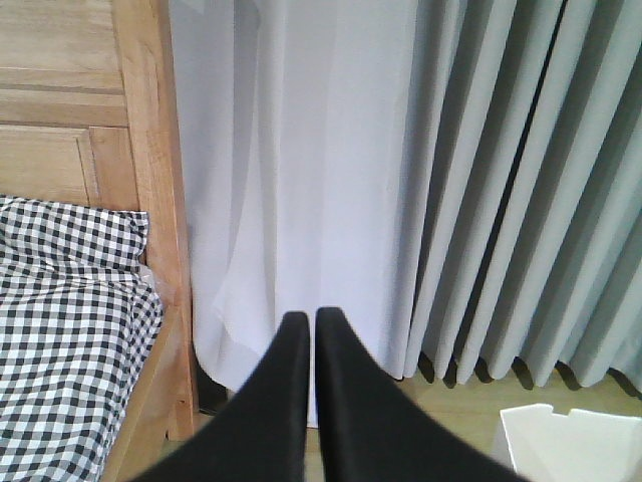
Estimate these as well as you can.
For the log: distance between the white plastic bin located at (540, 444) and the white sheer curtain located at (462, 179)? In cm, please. 51.7 centimeters
